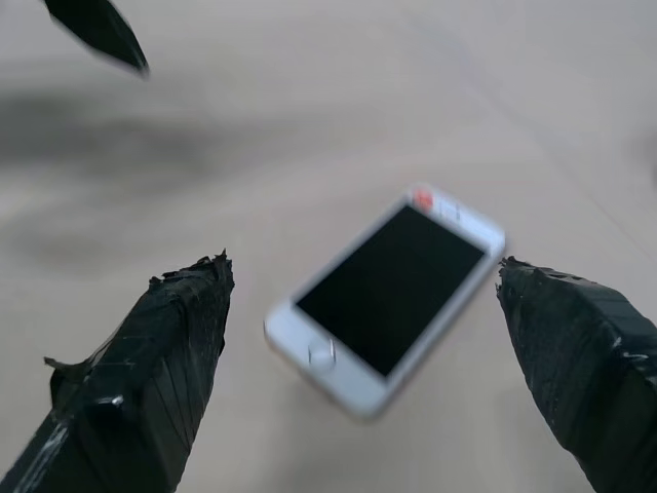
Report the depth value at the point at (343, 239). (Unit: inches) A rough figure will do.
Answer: 7 in
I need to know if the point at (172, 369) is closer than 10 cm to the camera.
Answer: Yes
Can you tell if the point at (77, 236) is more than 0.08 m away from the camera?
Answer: Yes
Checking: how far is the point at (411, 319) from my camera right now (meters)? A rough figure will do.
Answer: 0.16 m
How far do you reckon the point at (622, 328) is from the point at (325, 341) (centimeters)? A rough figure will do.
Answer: 10 cm
